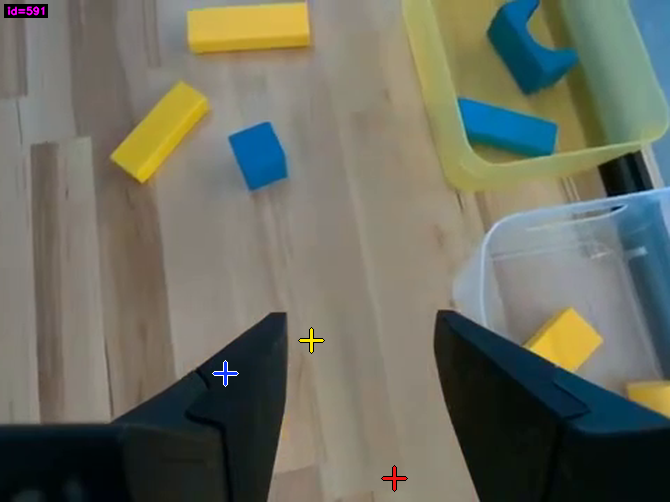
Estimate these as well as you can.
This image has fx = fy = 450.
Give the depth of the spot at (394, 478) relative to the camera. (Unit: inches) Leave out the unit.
11.2

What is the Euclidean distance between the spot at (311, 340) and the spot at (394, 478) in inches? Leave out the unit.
4.0

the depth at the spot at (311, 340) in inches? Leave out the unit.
11.9

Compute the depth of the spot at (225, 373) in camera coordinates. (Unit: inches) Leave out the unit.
2.9

